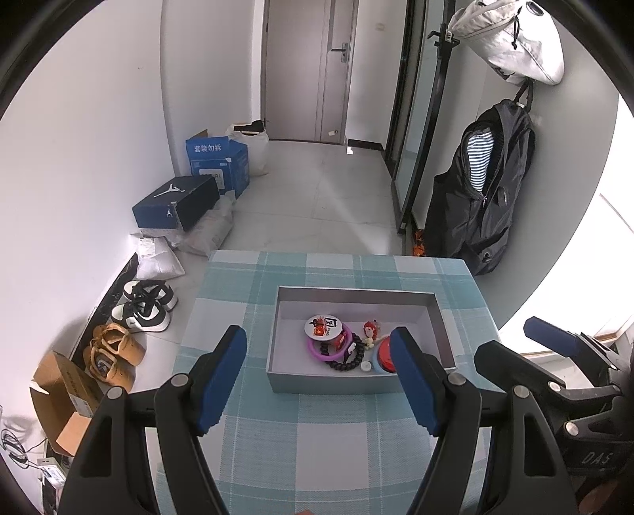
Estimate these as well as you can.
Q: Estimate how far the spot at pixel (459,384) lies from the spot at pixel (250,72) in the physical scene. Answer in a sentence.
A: My estimate is 249.6 centimetres.
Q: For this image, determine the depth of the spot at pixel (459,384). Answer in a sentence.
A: The spot at pixel (459,384) sits about 6.8 centimetres away.
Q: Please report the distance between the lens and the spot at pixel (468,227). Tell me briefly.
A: Roughly 46.4 centimetres.
